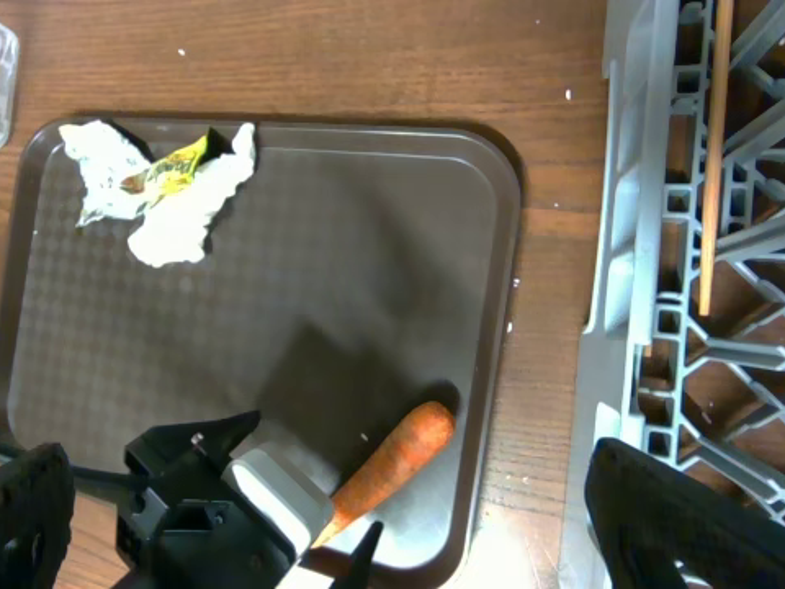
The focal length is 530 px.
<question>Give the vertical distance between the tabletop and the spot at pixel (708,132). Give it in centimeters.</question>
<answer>2.2</answer>
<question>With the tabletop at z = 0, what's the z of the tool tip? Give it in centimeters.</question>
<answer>26.1</answer>
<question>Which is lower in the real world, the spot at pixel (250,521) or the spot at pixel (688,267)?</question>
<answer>spot at pixel (688,267)</answer>
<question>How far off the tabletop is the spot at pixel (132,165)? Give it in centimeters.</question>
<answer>1.8</answer>
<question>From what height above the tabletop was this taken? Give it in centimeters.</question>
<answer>35.3</answer>
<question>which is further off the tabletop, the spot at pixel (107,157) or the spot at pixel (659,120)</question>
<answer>spot at pixel (659,120)</answer>
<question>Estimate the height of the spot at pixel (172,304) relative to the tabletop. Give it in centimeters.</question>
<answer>0.0</answer>
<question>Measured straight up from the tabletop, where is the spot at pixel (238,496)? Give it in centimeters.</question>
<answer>17.0</answer>
